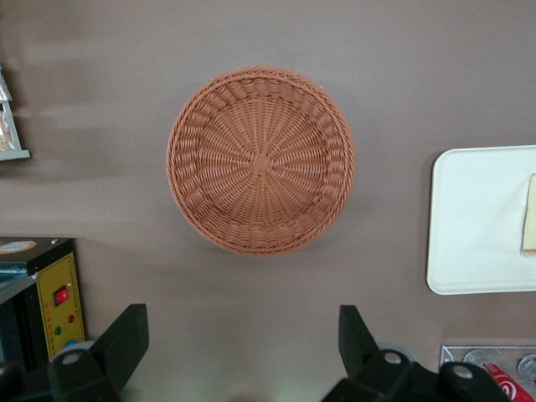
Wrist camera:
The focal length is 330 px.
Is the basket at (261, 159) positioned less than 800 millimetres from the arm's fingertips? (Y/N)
Y
